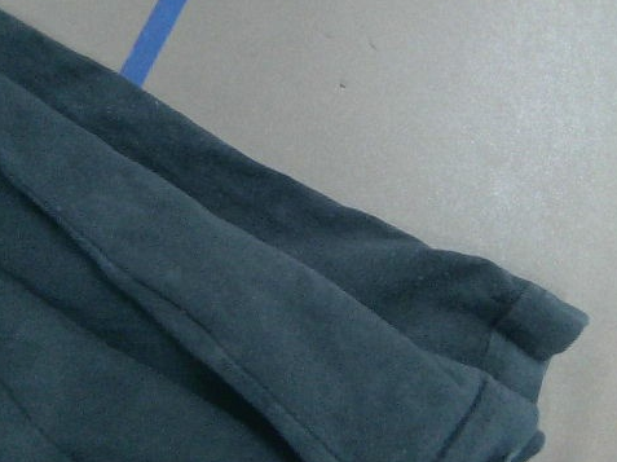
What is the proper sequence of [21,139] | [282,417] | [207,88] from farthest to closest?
[207,88] → [21,139] → [282,417]

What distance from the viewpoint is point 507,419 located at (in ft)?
0.600

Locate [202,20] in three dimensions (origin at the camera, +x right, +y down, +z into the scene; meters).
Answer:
(-0.041, -0.081, 0.230)

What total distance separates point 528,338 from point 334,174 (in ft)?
0.299

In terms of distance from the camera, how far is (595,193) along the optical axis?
0.230 m

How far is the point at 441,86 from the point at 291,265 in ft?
0.323

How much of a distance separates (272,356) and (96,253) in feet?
0.211

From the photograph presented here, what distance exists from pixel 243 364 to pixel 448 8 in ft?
0.531

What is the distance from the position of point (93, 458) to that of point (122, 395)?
0.019 meters

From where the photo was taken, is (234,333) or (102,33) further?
(102,33)

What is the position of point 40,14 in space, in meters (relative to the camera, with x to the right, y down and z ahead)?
(-0.100, -0.080, 0.225)

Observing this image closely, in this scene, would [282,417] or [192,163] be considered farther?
[192,163]

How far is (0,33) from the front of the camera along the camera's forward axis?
0.217 metres

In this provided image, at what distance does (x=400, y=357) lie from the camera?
181 mm

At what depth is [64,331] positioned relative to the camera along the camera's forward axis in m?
0.186

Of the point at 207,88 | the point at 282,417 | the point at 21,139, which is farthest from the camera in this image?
the point at 207,88

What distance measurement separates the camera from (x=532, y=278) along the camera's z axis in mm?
222

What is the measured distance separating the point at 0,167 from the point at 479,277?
0.535 ft

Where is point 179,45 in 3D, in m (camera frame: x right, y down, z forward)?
(-0.049, -0.070, 0.227)

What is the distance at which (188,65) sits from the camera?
226 millimetres

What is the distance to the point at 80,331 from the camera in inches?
7.39

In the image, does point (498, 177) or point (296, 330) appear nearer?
point (296, 330)

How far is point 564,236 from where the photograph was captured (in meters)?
0.226
